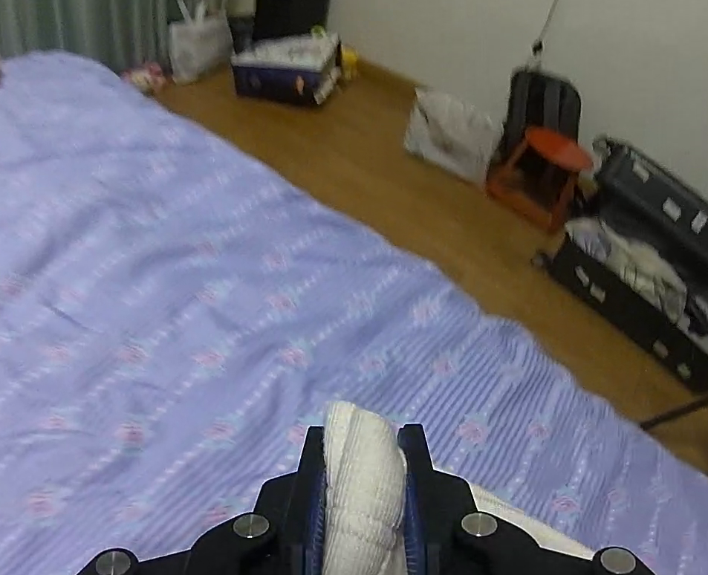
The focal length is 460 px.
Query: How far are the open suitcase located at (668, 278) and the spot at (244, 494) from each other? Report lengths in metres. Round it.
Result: ~1.25 m
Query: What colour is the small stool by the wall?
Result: The stool is orange-red.
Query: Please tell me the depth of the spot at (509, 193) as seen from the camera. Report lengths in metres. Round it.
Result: ~1.51 m
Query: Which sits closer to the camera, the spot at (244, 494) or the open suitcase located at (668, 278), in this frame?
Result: the spot at (244, 494)
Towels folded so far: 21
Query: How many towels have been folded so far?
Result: So far, 21 towels have been folded.
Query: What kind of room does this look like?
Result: Bedroom
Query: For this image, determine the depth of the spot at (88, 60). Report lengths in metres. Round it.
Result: ~0.77 m
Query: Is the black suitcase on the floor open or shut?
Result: Open, with clothes inside
